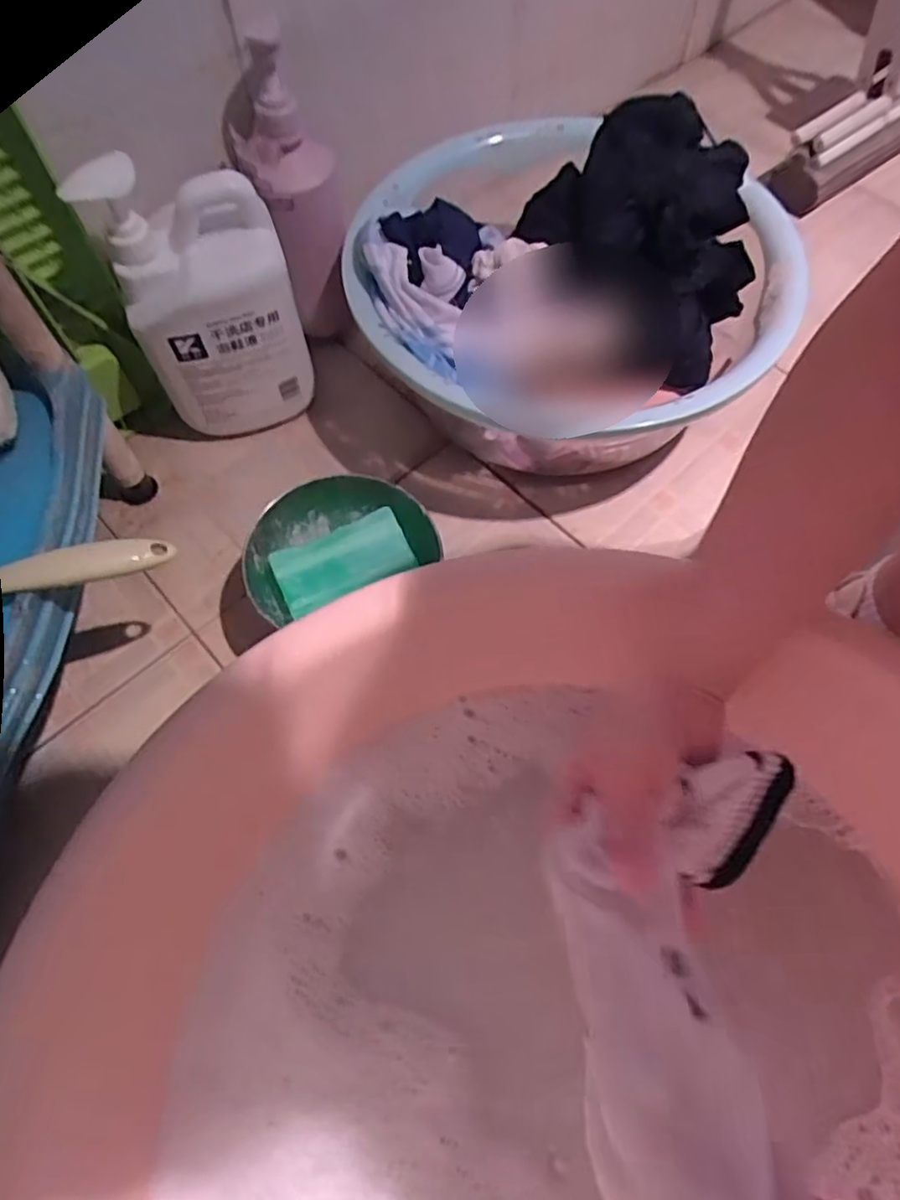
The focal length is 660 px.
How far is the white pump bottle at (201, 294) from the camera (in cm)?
58.9
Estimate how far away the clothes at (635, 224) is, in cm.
58.1
